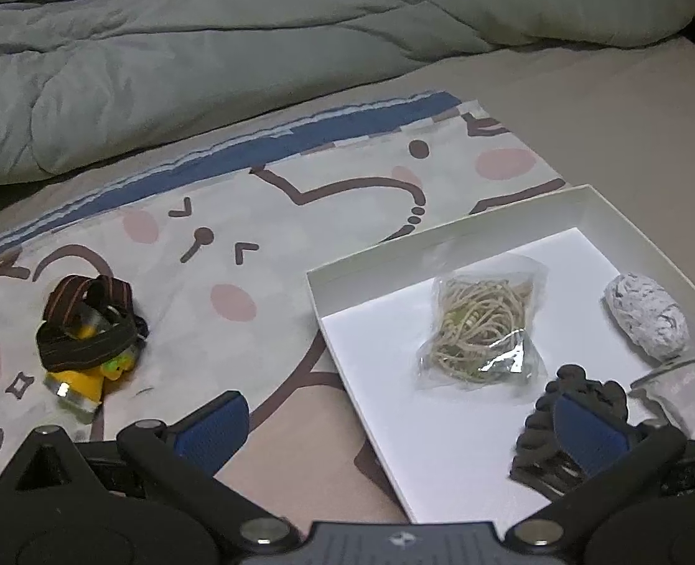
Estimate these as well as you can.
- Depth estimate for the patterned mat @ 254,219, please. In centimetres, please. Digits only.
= 42.5
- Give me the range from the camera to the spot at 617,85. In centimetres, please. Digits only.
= 65.3
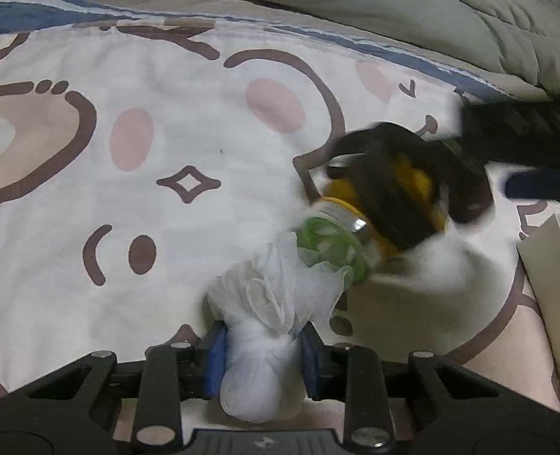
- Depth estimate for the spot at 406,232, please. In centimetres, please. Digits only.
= 15.6
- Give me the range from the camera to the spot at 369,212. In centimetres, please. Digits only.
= 15.5
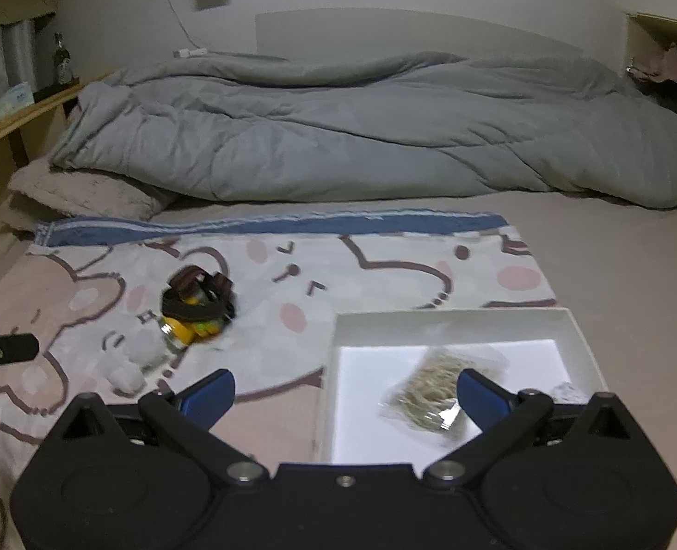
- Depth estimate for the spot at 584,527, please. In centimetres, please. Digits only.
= 3.2
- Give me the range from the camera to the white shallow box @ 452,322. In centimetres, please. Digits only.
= 35.6
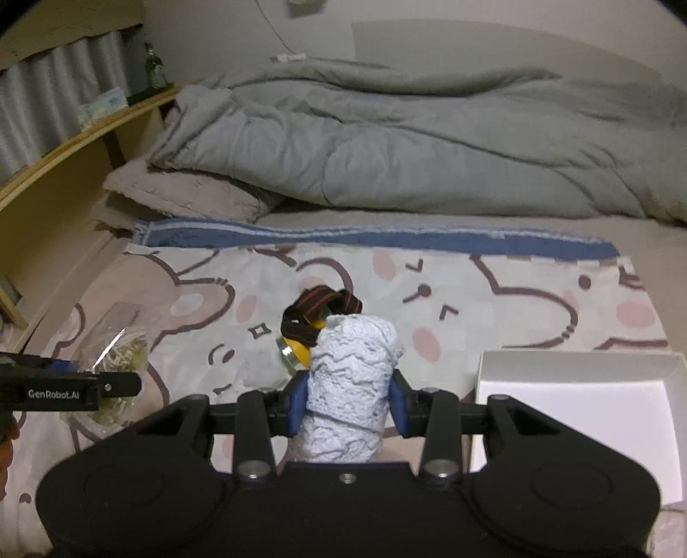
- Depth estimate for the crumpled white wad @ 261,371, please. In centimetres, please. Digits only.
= 36.6
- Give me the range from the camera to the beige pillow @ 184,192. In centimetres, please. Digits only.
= 57.4
